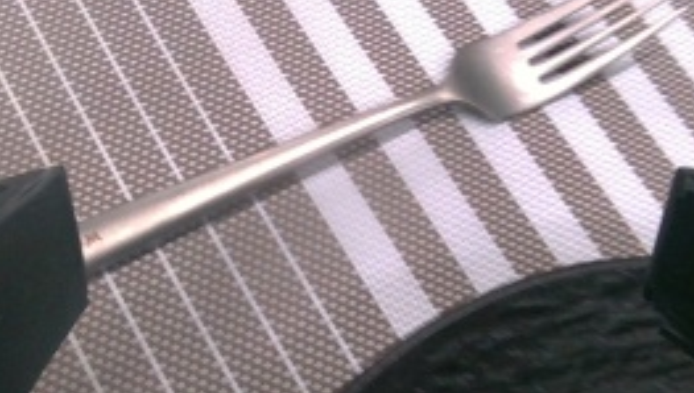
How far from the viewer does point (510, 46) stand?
160 mm

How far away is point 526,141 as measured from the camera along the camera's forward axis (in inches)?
6.00

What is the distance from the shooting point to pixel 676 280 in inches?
3.34

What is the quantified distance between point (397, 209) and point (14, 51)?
10.1 centimetres

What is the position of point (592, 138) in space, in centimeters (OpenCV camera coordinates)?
(6.5, -1.5, 15.6)

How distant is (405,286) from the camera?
0.439 ft

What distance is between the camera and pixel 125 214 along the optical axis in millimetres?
129

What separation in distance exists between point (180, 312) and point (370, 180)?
0.055 m

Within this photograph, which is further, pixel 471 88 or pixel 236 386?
pixel 471 88

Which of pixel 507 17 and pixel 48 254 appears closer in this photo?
pixel 48 254

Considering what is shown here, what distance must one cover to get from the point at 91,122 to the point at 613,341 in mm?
127

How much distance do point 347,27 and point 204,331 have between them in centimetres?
8.7

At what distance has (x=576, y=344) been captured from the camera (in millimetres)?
117

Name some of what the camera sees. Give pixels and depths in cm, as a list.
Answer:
- steel fork (378, 122): 14.8 cm

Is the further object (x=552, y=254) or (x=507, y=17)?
(x=507, y=17)

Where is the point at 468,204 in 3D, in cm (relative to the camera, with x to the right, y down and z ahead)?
(3.0, 0.2, 14.4)

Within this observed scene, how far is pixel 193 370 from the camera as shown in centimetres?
12.0

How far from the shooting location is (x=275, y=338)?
0.125 m
